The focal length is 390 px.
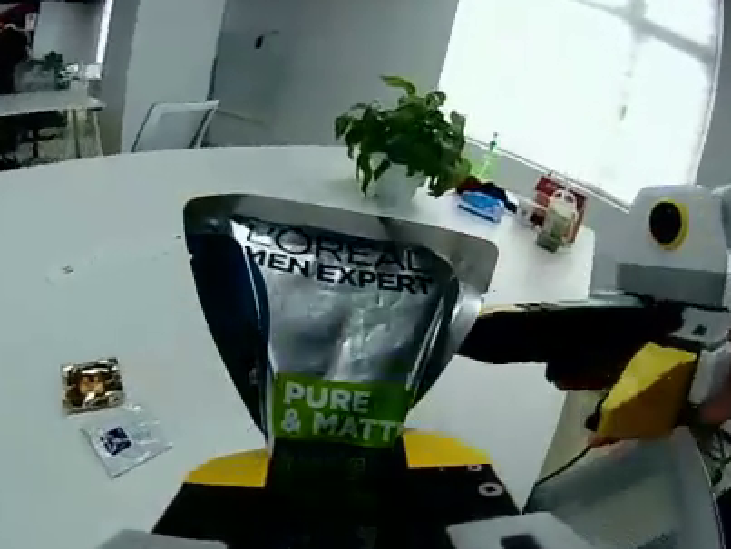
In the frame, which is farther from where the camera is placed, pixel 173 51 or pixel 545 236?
pixel 173 51

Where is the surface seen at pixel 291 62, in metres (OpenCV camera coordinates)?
(-0.598, -1.801, 2.849)

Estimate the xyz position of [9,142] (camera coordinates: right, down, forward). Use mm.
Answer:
(-2781, -1037, 1895)

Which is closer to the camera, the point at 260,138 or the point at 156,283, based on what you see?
the point at 156,283

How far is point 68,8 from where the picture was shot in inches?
117.03

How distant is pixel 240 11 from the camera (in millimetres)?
2933

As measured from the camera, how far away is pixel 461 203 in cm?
123.8

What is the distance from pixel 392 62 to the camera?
244.6 centimetres

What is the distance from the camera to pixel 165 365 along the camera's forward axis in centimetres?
34.9

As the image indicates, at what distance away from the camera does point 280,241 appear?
11.2 cm

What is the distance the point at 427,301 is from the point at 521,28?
2640mm

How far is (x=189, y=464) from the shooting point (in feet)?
0.867

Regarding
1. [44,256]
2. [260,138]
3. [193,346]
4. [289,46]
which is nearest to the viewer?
[193,346]

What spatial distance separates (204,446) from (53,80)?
12.320 feet

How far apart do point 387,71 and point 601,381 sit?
2750 millimetres

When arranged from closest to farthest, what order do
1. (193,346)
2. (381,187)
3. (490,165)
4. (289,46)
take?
(193,346)
(381,187)
(490,165)
(289,46)

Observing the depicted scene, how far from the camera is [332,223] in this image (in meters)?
0.119

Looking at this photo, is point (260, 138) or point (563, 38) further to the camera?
point (260, 138)

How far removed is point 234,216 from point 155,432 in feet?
0.877

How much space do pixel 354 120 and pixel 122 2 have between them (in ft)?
8.188

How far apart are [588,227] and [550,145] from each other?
0.560 metres

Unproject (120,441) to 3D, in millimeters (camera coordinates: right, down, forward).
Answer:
(-203, 146, 254)

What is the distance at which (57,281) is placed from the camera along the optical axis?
38.9 centimetres
